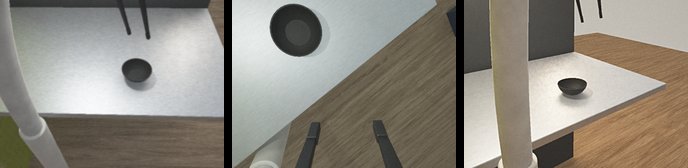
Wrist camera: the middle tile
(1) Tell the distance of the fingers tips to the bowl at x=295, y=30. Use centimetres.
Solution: Distance from the claw tips to the bowl at x=295, y=30 is estimated at 32.7 centimetres.
